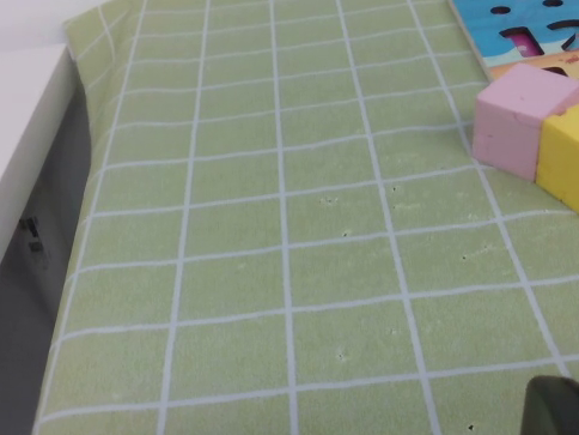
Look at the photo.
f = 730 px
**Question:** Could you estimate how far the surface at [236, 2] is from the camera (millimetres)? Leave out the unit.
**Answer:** 569

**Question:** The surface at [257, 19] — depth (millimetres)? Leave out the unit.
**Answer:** 540

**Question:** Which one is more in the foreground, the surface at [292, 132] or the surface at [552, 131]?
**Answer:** surface at [552, 131]

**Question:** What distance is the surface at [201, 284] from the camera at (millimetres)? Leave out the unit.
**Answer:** 323

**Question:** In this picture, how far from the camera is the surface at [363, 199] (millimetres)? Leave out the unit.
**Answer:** 357

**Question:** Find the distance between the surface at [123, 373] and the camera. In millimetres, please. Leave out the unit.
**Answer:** 288

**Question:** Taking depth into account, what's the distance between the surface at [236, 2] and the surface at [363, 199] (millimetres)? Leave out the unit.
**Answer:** 274

